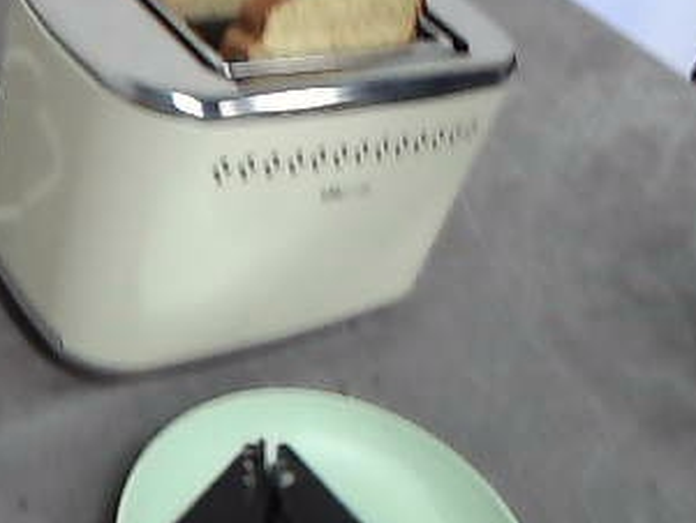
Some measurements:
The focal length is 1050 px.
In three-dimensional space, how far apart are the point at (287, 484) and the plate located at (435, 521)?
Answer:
16.4 in
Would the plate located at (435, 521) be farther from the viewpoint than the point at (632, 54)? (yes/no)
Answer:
no
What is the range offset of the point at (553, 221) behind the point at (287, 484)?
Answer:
26.9 in
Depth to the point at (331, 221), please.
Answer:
20.4 in
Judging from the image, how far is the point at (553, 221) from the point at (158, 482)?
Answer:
16.8 in
